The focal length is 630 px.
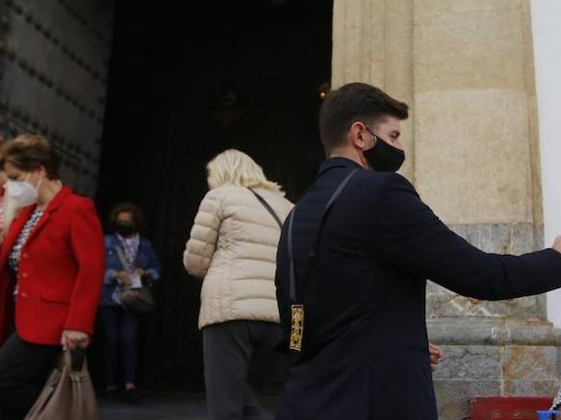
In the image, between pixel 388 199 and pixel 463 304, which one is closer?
pixel 388 199

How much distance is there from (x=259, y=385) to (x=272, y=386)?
132mm

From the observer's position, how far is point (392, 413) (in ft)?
5.09

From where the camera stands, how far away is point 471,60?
3.69 m

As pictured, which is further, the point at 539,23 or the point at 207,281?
the point at 539,23

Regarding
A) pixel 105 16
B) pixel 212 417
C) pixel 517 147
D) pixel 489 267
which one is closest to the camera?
pixel 489 267

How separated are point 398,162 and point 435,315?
1.65m

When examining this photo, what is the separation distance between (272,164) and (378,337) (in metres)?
5.72

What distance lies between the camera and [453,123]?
3605mm

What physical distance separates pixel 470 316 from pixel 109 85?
5956 millimetres

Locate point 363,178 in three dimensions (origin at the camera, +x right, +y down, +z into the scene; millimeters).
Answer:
(229, -84, 1686)

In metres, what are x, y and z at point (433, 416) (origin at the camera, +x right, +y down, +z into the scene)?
(0.41, 0.55, 1.61)

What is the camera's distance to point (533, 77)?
362 centimetres

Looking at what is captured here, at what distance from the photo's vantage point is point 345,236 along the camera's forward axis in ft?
5.43

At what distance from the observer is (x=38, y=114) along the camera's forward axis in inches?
235

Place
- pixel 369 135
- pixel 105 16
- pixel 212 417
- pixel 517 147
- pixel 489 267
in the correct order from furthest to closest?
pixel 105 16, pixel 517 147, pixel 212 417, pixel 369 135, pixel 489 267

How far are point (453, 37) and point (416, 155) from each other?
0.78 metres

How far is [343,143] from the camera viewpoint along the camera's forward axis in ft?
6.30

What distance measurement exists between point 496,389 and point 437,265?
180 cm

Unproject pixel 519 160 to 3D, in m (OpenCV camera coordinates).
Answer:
(1.36, -0.29, 3.43)

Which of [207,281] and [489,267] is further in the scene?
[207,281]

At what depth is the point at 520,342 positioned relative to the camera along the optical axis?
3088 millimetres

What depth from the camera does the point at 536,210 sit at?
3.35m
